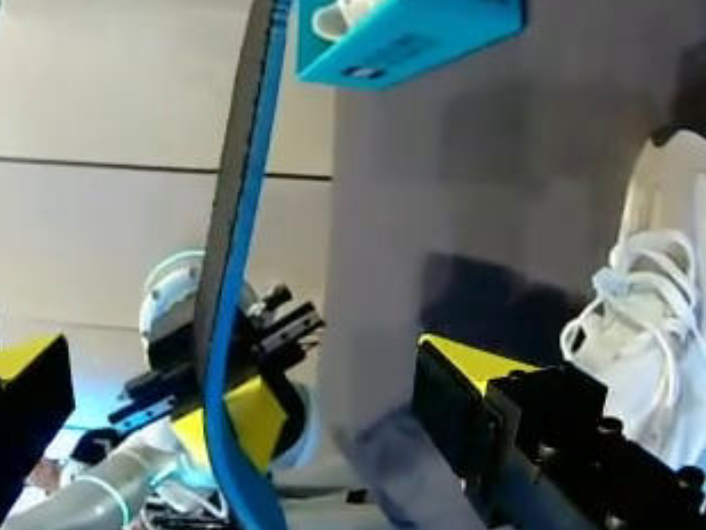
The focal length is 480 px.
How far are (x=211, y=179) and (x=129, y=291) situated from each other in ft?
1.951

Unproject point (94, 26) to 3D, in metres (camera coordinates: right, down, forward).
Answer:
(-0.939, -0.871, 1.429)

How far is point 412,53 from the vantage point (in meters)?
0.514

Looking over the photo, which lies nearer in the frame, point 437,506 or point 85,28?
point 437,506

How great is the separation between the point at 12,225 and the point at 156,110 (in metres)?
0.712

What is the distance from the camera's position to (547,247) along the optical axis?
411mm

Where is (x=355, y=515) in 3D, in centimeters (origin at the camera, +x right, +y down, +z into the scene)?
(5.2, 86.4, 150.6)

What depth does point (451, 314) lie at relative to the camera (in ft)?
1.842

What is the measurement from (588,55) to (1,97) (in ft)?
5.813

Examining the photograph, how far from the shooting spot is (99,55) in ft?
4.699

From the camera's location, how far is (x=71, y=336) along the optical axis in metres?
1.801

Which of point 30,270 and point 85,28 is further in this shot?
point 30,270

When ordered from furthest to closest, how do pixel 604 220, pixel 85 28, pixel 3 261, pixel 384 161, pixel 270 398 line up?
pixel 3 261 > pixel 85 28 > pixel 384 161 > pixel 604 220 > pixel 270 398

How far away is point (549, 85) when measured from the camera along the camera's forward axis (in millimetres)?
390

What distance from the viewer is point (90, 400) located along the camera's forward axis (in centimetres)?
178.8

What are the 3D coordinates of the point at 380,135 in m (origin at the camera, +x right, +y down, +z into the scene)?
(0.047, -0.201, 0.742)

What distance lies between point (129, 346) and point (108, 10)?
1.399 meters

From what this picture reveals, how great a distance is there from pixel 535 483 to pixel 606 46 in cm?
36.5

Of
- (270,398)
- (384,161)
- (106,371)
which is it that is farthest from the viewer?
(106,371)

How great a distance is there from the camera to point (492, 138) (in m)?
0.479

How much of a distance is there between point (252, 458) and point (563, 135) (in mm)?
351

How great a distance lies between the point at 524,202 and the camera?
0.438 metres

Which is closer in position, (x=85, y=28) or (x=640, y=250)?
(x=640, y=250)
